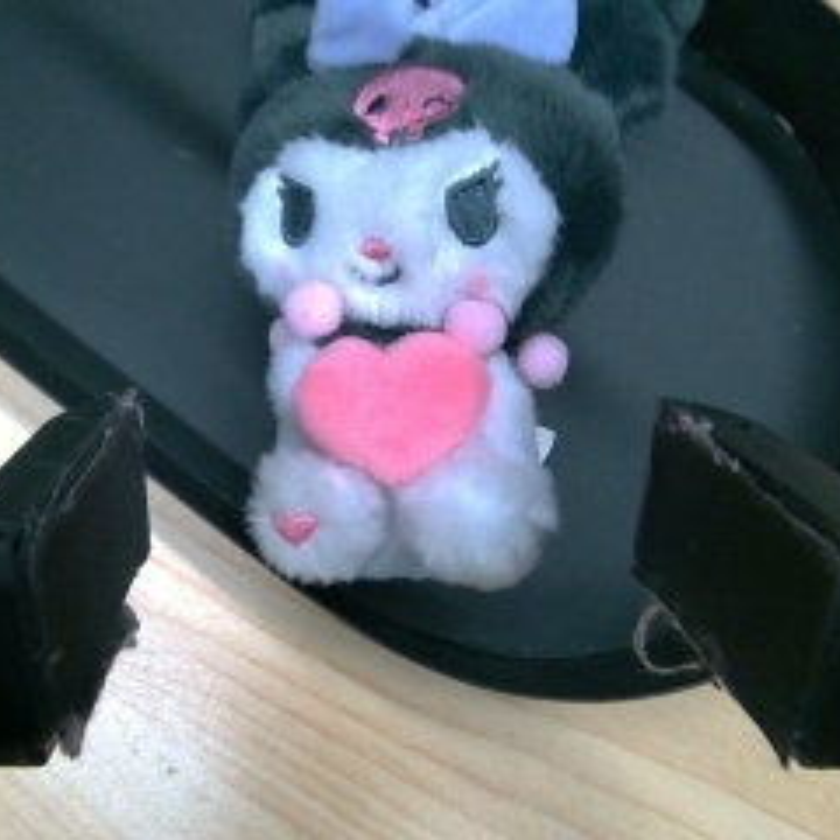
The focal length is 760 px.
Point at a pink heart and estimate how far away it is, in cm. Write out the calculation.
Location: (390, 404)
Endpoints: (315, 358), (468, 435)
Span in pixels = √((468 - 315)² + (435 - 358)²) = 171 px
True span ≈ 2.8 cm
Depth = focal length · true span / span in pixels = 760 · 2.8 / 171 = 12.4 cm
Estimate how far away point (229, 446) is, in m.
0.17
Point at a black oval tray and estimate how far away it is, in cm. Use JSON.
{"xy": [1, 131], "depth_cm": 17.7}
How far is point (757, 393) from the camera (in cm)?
17.1
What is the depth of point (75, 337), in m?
0.17
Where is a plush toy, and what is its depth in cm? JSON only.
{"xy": [442, 113], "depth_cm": 12.4}
